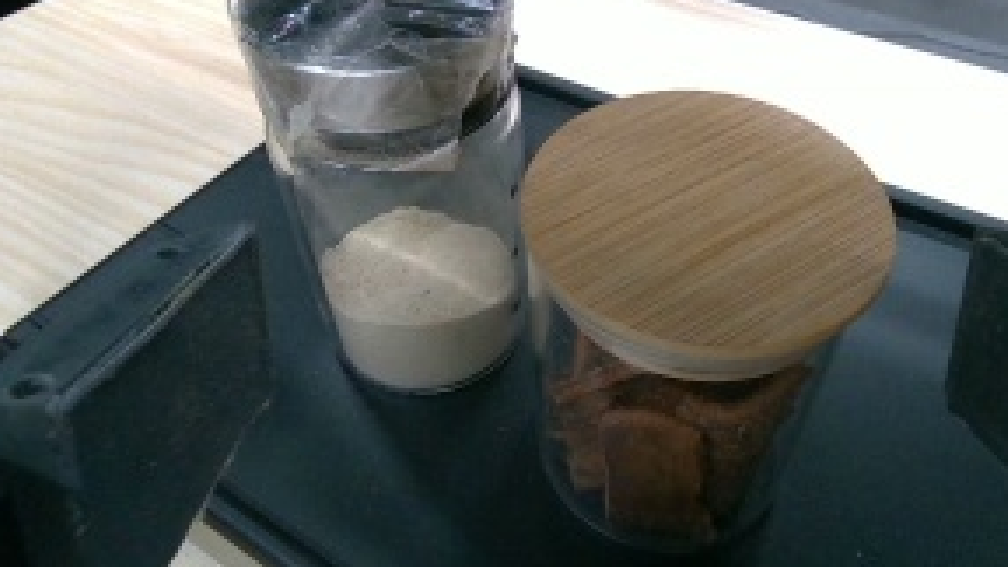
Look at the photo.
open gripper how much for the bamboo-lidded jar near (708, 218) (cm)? 6.0
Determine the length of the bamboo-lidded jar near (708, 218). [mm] 105
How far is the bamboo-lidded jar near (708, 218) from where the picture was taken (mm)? 137
